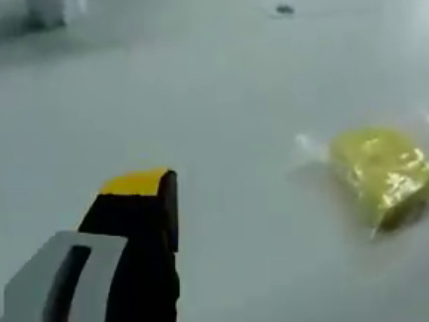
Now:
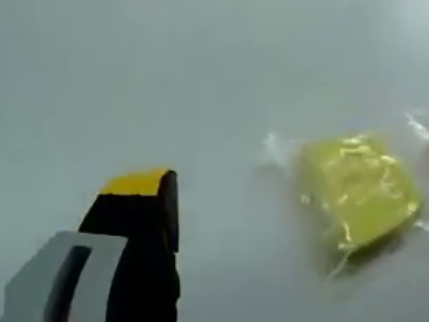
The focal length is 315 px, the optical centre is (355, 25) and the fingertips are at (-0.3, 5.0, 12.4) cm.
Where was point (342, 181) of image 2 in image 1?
[365, 161]
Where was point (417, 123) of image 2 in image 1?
out of view
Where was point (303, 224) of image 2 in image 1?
[338, 206]
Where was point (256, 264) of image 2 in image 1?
[301, 243]
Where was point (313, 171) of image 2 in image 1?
[341, 160]
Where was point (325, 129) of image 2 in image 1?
[347, 132]
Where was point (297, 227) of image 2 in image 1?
[333, 209]
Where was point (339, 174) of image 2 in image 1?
[361, 156]
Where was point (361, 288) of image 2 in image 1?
[395, 251]
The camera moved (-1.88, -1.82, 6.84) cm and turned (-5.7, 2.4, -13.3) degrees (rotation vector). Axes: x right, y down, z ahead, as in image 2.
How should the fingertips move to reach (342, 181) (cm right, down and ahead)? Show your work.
Match in image 1: (365, 161)
Lens distortion: significant, but it mostly cancels in the depth
With the camera's turn undone = (365, 161) rotated by (5.7, -2.4, 13.3) degrees = (325, 123)
Disparity in y = 123 − 181 = -58 px
Pixels from centre = 123 − 25 = 98 px
Depth = (focal length × move down − pixels from centre × move ahead) / disparity = (315 × (-1.82) − 98 × 6.84) / (-58) = (-573.3 − 670.32) / (-58) = -1243.62 / (-58) = 21.4 cm
Right of the camera ≈ -1.0 cm
Down from the camera ≈ 11.6 cm
Offset = (right, down, depth) − fingertips = (-1.0, 11.6, 21.4) − (-0.3, 5.0, 12.4) = (-0.7, 6.6, 9.0) cm
Between the fingers? no
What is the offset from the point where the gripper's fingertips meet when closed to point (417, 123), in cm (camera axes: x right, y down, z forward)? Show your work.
Match in image 1: out of view, so can't triangulate
Depth by eye ≈ 35.9 cm
Right of the camera ≈ 7.4 cm
Down from the camera ≈ 11.7 cm
Offset = (right, down, depth) − fingertips = (7.4, 11.7, 35.9) − (-0.3, 5.0, 12.4) = (7.7, 6.7, 23.5) cm
Between the fingers? no
